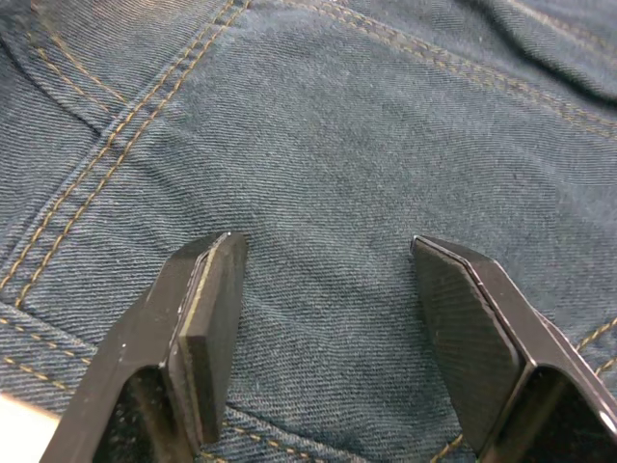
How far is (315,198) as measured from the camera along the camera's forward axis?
10.8cm

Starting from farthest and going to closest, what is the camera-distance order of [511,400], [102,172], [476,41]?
[476,41], [102,172], [511,400]

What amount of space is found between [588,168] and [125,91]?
0.149 meters

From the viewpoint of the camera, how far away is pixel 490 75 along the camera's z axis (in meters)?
0.132

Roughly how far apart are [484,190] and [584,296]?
40mm

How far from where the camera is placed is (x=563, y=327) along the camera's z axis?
100mm

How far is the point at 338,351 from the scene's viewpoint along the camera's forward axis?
0.304 ft

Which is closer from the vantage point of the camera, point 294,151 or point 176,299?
point 176,299

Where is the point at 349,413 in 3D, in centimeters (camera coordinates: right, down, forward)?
(1.0, 4.3, 8.8)

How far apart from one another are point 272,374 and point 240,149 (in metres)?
0.061

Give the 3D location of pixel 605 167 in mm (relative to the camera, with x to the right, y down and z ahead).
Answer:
(101, -21, 125)

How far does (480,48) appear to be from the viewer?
0.449 ft

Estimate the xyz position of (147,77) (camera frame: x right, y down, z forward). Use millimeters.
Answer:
(-47, -45, 112)

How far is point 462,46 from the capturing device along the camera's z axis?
0.136 meters

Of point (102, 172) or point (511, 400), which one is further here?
point (102, 172)

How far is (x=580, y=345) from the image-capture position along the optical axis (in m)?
0.098

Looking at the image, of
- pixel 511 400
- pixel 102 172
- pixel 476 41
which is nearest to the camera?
pixel 511 400

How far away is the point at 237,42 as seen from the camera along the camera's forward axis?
0.396 ft

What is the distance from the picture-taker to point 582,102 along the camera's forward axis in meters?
0.134

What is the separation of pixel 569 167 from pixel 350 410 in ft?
0.347
